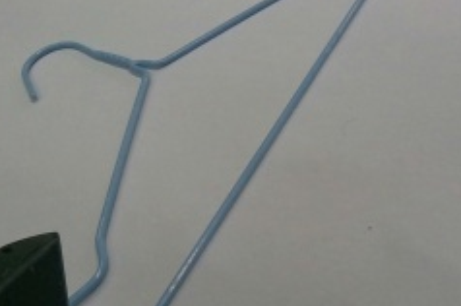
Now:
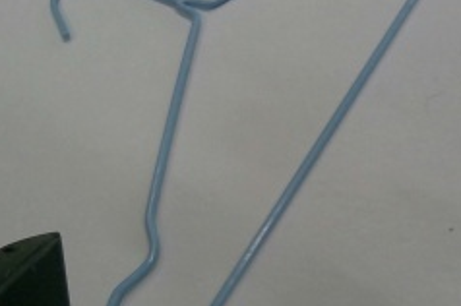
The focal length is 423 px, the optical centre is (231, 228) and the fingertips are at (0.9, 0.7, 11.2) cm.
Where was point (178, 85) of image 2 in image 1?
[129, 129]
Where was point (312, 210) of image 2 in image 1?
[246, 221]
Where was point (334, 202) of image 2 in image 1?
[265, 213]
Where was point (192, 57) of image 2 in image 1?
[142, 105]
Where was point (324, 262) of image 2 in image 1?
[257, 264]
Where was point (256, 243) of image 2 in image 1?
[195, 252]
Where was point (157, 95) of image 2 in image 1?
[111, 139]
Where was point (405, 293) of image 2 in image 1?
[332, 285]
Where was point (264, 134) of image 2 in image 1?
[203, 162]
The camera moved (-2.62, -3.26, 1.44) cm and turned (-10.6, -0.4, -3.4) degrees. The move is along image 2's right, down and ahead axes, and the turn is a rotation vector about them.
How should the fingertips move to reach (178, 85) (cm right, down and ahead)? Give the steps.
Same point in image 1: (129, 129)
Lens distortion: small
With the camera's turn undone = (129, 129) rotated by (10.6, 0.4, 3.4) degrees = (134, 36)
Parallax in y = 36 - 85 = -49 px
Pixels from centre = 36 - 228 = -192 px
Depth = (focal length * move down - pixels from centre * move ahead) / parallax = (423 * (-3.26) - (-192) * 1.44) / (-49) = (-1378.98 - (-276.48)) / (-49) = -1102.5 / (-49) = 22.5 cm
Right of the camera = (x - centre x) * depth / focal length = (178 - 231) * 22.5 / 423 = -2.8 cm
Down from the camera = (y - centre y) * depth / focal length = (85 - 228) * 22.5 / 423 = -7.6 cm
Offset = (right, down, depth) - fingertips = (-2.8, -7.6, 22.5) - (0.9, 0.7, 11.2) = (-3.7, -8.3, 11.3) cm
Would closing now pinch that exact spot? no
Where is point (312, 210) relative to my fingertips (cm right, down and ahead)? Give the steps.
Same point in image 1: (246, 221)
Lens distortion: small
With the camera's turn undone = (246, 221) rotated by (10.6, 0.4, 3.4) degrees = (252, 143)
Parallax in y = 143 - 210 = -67 px
Pixels from centre = 143 - 228 = -85 px
Depth = (focal length * move down - pixels from centre * move ahead) / parallax = (423 * (-3.26) - (-85) * 1.44) / (-67) = (-1378.98 - (-122.4)) / (-67) = -1256.58 / (-67) = 18.8 cm
Right of the camera = (x - centre x) * depth / focal length = (312 - 231) * 18.8 / 423 = 3.6 cm
Down from the camera = (y - centre y) * depth / focal length = (210 - 228) * 18.8 / 423 = -0.8 cm
Offset = (right, down, depth) - fingertips = (3.6, -0.8, 18.8) - (0.9, 0.7, 11.2) = (2.7, -1.5, 7.6) cm
Would closing now pinch that exact spot? no
